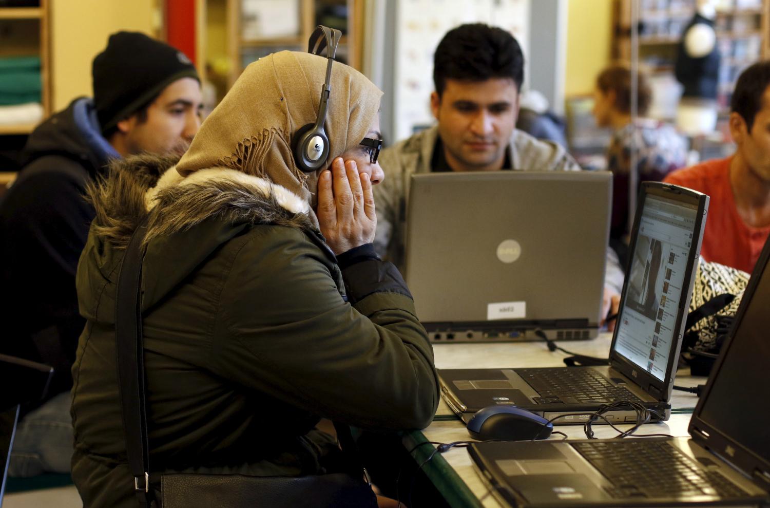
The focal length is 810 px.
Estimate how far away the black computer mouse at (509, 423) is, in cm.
116.0
